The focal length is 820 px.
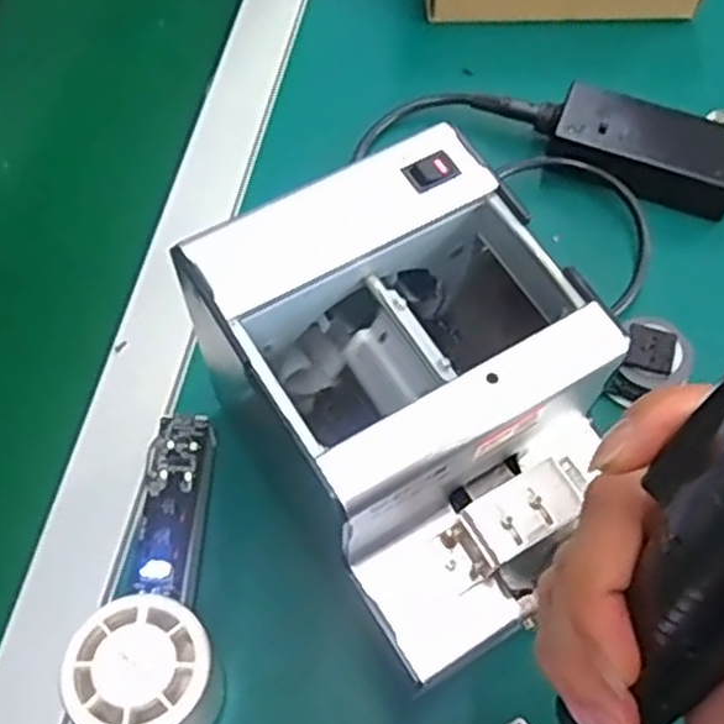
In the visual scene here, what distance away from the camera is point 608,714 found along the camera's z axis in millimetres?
220

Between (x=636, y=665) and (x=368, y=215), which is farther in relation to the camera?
(x=368, y=215)

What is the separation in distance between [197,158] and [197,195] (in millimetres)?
31

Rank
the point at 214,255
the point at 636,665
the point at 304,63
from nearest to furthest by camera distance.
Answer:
1. the point at 636,665
2. the point at 214,255
3. the point at 304,63

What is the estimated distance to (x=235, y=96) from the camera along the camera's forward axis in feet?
1.833

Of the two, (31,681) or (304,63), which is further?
(304,63)

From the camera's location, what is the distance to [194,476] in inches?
15.06

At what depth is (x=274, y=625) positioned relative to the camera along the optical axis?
1.244 feet

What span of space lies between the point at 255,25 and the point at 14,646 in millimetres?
432

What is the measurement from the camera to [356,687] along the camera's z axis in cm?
37.2

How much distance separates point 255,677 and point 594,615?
21.0 centimetres

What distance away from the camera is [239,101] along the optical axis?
0.556 m

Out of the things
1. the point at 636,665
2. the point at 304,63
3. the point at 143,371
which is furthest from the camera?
the point at 304,63

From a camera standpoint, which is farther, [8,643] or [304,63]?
[304,63]

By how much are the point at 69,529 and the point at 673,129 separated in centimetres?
42.1

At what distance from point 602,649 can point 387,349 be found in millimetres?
155

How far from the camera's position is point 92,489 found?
42.1cm

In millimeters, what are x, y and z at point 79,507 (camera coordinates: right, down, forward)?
(-142, 74, 416)

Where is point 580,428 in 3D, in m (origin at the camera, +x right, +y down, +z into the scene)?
(0.094, 0.029, 0.346)

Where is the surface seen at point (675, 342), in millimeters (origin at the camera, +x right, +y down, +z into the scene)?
(167, -10, 429)

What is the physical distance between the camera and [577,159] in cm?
49.9

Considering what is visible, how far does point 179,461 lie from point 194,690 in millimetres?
109

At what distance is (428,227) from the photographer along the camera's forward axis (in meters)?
0.326
